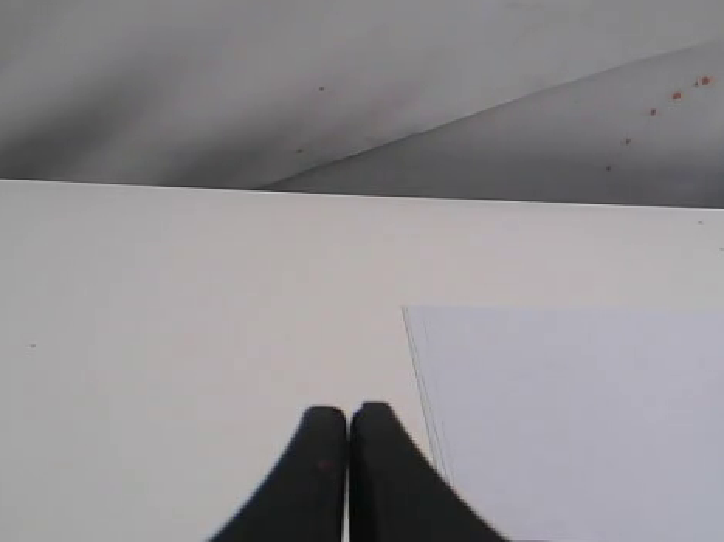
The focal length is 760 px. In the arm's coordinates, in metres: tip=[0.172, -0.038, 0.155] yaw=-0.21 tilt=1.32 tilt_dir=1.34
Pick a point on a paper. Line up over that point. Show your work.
Paper: at (588, 428)
Spot straight below the gripper: below the picture
Gap right in the picture ≈ 0.155 m
Gap up in the picture ≈ 0.236 m
Picture right, in the arm's axes = (cos(yaw), sin(yaw)) = (cos(-0.21), sin(-0.21)) = (0.978, -0.208)
Picture up, in the arm's axes = (-sin(yaw), cos(yaw)) = (0.208, 0.978)
Move = gap right × picture right + gap up × picture up = 0.155 × (0.978, -0.208) + 0.236 × (0.208, 0.978) = (0.201, 0.199) m
New position = tip + move = (0.172, -0.038) + (0.201, 0.199) = (0.373, 0.161) m
Distance to move = √(0.201² + 0.199²) = 0.283 m
Already lined up (within 0.02 m)? 0.283 ≥ 0.02, so no
